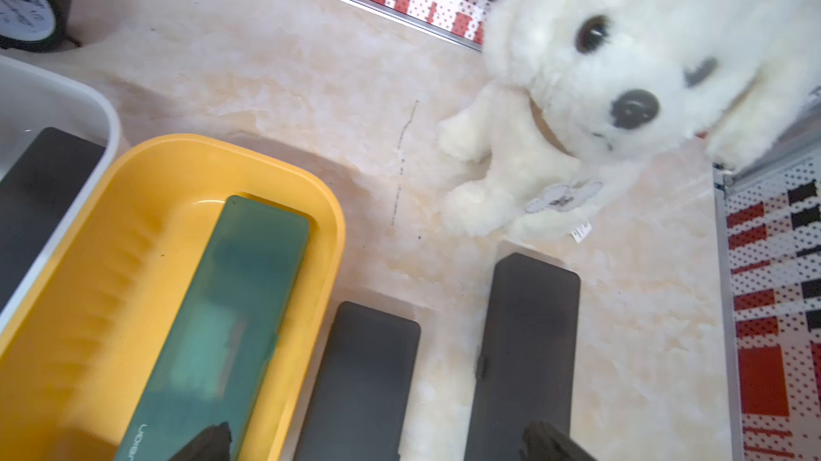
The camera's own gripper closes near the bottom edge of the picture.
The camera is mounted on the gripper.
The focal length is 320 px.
1. How far off is the plush dog at (603, 91) from the hand's fingertips? No need to be exact.
About 7 in from the plush dog at (603, 91).
2. Tell me the gap between the fingertips and the yellow bin at (160, 266). No need to be exact.
It measures 10 in.
